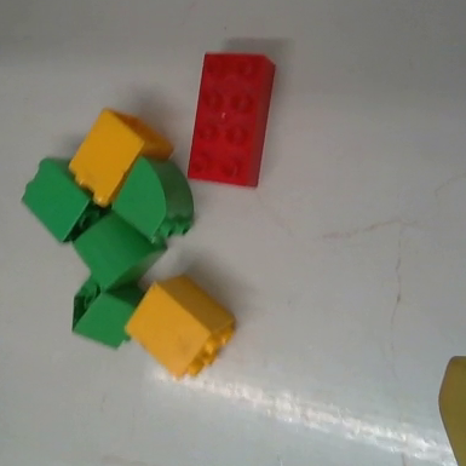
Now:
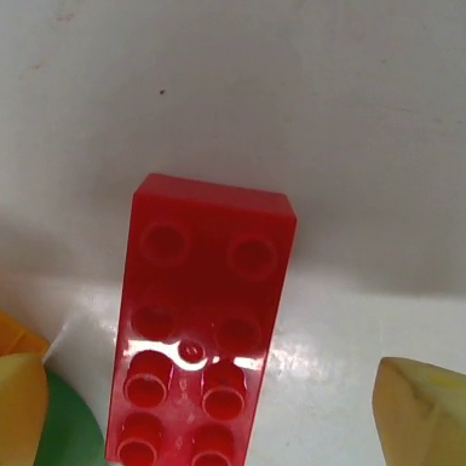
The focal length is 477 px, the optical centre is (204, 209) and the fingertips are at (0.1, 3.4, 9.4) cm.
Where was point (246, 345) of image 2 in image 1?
[244, 108]
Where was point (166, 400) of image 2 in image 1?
[211, 139]
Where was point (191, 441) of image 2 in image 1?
[221, 160]
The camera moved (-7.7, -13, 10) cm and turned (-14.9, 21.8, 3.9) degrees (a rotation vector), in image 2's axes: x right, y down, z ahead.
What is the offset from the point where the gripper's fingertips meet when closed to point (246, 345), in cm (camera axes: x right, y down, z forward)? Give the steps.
In image 1: (244, 108)
Lens distortion: small
With the camera's turn undone = (244, 108) rotated by (14.9, -21.8, -3.9) degrees = (39, -39)
Parallax in y = -39 − 345 = -384 px
Pixels from centre = -39 − 209 = -248 px
Depth = (focal length × move down − pixels from centre × move ahead) ÷ parallax = (477 × (-13) − (-248) × 10) ÷ (-384) = (-6201 − (-2480)) ÷ (-384) = -3721 ÷ (-384) = 9.7 cm
Right of the camera = (x − centre x) × depth ÷ focal length = (246 − 204) × 9.7 ÷ 477 = 0.9 cm
Down from the camera = (y − centre y) × depth ÷ focal length = (345 − 209) × 9.7 ÷ 477 = 2.8 cm
Offset = (right, down, depth) − fingertips = (0.9, 2.8, 9.7) − (0.1, 3.4, 9.4) = (0.8, -0.6, 0.3) cm
Between the fingers? maybe
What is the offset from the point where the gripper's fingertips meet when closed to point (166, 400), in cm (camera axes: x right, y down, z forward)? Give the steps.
In image 1: (211, 139)
Lens distortion: small
With the camera's turn undone = (211, 139) rotated by (14.9, -21.8, -3.9) degrees = (2, -2)
Parallax in y = -2 − 400 = -402 px
Pixels from centre = -2 − 209 = -211 px
Depth = (focal length × move down − pixels from centre × move ahead) ÷ parallax = (477 × (-13) − (-211) × 10) ÷ (-402) = (-6201 − (-2110)) ÷ (-402) = -4091 ÷ (-402) = 10.2 cm
Right of the camera = (x − centre x) × depth ÷ focal length = (166 − 204) × 10.2 ÷ 477 = -0.8 cm
Down from the camera = (y − centre y) × depth ÷ focal length = (400 − 209) × 10.2 ÷ 477 = 4.1 cm
Offset = (right, down, depth) − fingertips = (-0.8, 4.1, 10.2) − (0.1, 3.4, 9.4) = (-0.9, 0.7, 0.8) cm
Between the fingers? maybe
